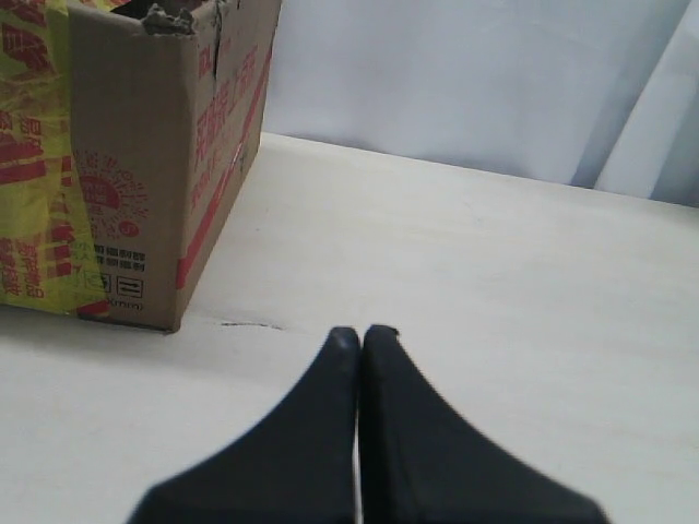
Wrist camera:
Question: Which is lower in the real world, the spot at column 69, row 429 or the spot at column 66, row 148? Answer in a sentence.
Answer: The spot at column 69, row 429 is lower.

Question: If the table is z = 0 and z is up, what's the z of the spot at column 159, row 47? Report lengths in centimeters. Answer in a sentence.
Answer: Its height is 18.8 cm.

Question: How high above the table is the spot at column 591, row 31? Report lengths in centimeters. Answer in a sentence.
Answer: It's 17.8 cm up.

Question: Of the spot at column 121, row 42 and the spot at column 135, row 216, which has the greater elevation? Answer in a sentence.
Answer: It's the spot at column 121, row 42.

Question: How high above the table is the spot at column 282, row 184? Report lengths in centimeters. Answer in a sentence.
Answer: It's 0.0 cm up.

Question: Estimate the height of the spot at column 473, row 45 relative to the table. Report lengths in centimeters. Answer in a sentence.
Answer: It's 14.2 cm up.

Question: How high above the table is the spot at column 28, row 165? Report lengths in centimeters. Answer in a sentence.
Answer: It's 11.2 cm up.

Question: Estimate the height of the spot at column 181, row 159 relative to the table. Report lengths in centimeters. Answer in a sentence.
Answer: It's 13.0 cm up.

